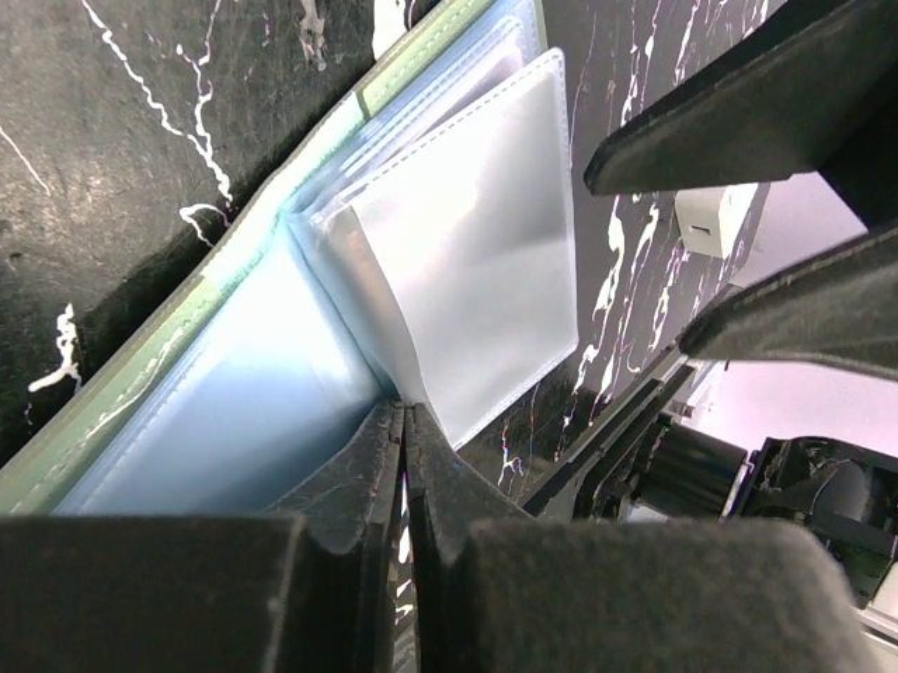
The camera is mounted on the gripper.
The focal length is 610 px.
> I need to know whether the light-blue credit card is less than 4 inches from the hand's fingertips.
yes
